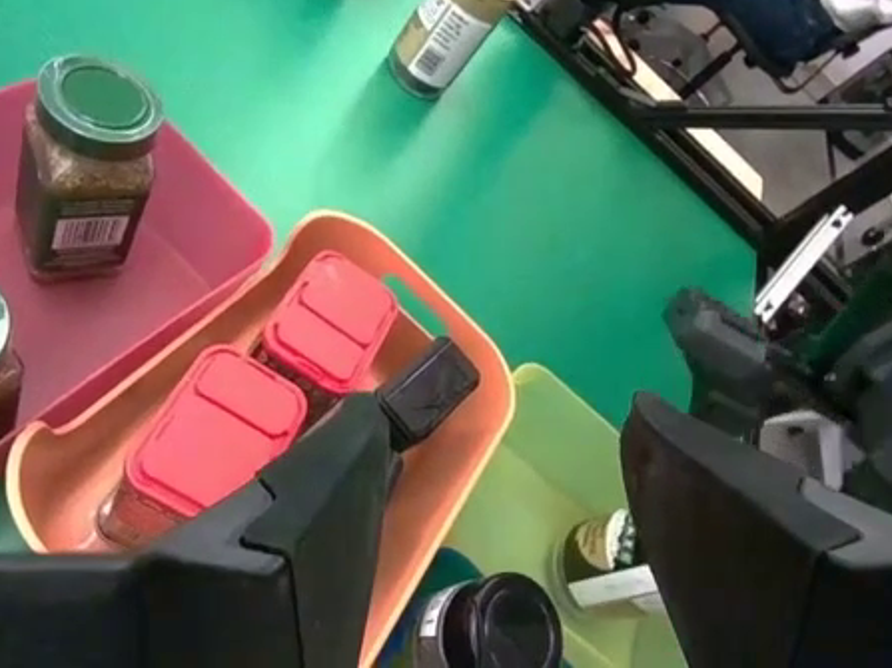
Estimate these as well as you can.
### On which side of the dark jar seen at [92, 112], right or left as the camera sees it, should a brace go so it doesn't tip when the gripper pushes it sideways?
Left

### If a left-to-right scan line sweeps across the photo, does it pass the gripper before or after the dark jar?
After

